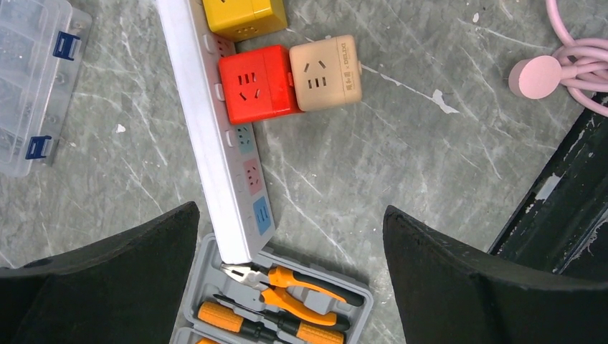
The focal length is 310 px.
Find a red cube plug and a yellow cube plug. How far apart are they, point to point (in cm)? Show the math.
Red cube plug: pixel (254, 84), depth: about 26.7 cm
Yellow cube plug: pixel (237, 14), depth: about 25.8 cm
Gap across the image: about 5.7 cm
Depth gap = 26.7 - 25.8 = 0.9 cm
Distance = sqrt(gap across the image^2 + depth gap^2) = sqrt(5.7^2 + 0.9^2) = 5.8 cm
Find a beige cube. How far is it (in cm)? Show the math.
Position in the image: (326, 72)
Edges: (320, 40), (333, 107)
Size in pixels = sqrt((333 - 320)^2 + (107 - 40)^2) = 68 px
True size: about 5.7 cm
Depth = focal length * true size / size in pixels = 310 * 5.7 / 68 = 26.0 cm
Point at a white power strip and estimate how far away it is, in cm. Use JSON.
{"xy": [197, 107], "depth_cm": 26.4}
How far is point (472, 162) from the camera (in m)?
0.32
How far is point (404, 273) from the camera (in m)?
0.12
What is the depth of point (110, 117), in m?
0.36
